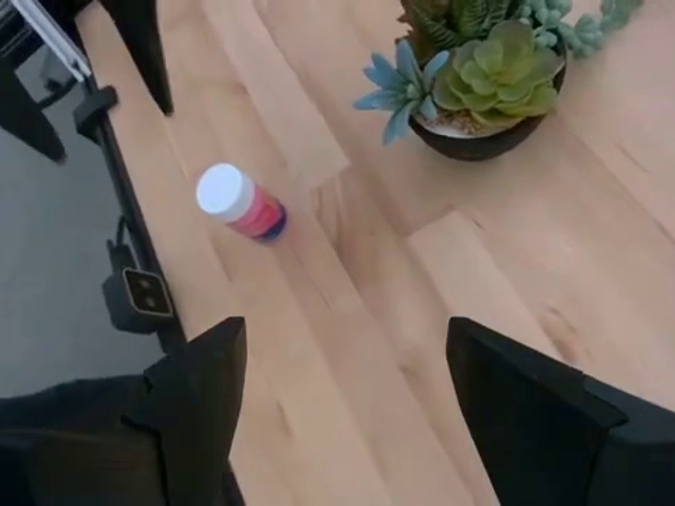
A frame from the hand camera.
> What depth does the camera see the point at (566, 93) at? Measure in centimetres. Digits only.
33.0
> depth from camera for the point at (269, 148)
Measure in centimetres. Digits only.
40.6
> How much further away from here is the point at (415, 20) than the point at (186, 359)? Measure in centimetres. Digits only.
19.3
> Can you tell how far the point at (183, 107) is from the camera? Measure in centimetres. Digits only.
45.7
> From the point at (186, 359), how far is the point at (59, 286)? Measure in centimetres. Digits only.
179.4
> Give me the depth of the point at (168, 485). Measure in centimetres. Digits only.
6.1
